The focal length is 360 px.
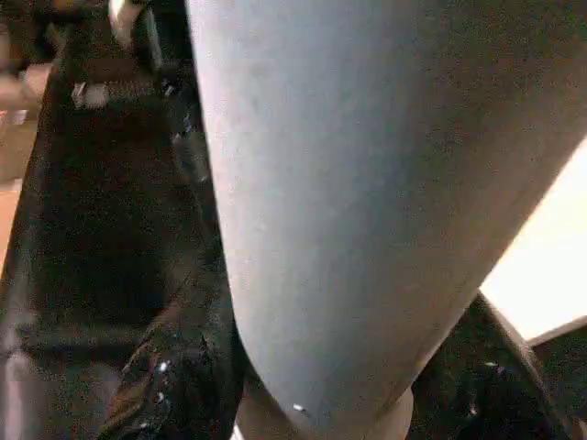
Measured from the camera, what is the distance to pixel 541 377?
0.220 feet

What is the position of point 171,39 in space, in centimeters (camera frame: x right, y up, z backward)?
(-5.8, 8.8, -17.6)

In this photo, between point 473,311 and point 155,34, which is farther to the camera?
point 155,34

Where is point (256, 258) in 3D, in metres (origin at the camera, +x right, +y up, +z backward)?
(-0.006, -0.006, -0.060)

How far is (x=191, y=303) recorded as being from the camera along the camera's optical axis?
81mm

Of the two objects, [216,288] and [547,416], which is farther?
[216,288]

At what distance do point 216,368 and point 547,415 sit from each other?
2.38 inches

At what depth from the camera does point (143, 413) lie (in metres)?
0.062

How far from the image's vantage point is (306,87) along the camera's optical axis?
4.0 centimetres

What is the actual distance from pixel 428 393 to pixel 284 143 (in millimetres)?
66

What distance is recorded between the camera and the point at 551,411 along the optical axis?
62 mm

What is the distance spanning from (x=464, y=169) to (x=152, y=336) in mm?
65

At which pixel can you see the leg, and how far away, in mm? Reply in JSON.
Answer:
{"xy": [348, 183], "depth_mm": 45}

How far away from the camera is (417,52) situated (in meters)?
0.035

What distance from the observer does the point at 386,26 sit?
3.4 cm

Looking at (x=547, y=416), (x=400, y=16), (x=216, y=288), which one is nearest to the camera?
(x=400, y=16)

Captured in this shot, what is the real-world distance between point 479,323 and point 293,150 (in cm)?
5.9

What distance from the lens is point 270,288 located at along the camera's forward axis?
2.42 inches
